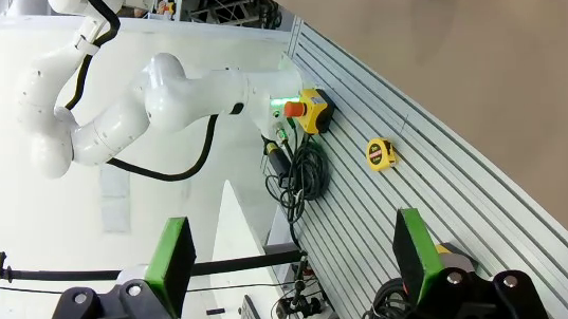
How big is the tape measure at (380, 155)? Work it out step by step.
Physical size: about 5.9 cm
Edges: (374, 138), (385, 168)
Size in the image = sqrt((385 - 374)^2 + (168 - 138)^2) = 32 px
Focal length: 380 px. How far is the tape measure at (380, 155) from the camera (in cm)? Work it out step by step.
Depth = focal length * physical size / size in the image = 380 * 5.9 / 32 = 70.1 cm
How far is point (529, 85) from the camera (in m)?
0.301
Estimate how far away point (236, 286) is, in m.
1.228
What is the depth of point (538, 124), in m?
0.292
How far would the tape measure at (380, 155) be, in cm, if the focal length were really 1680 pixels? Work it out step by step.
Depth = focal length * physical size / size in the image = 1680 * 5.9 / 32 = 309.8 cm
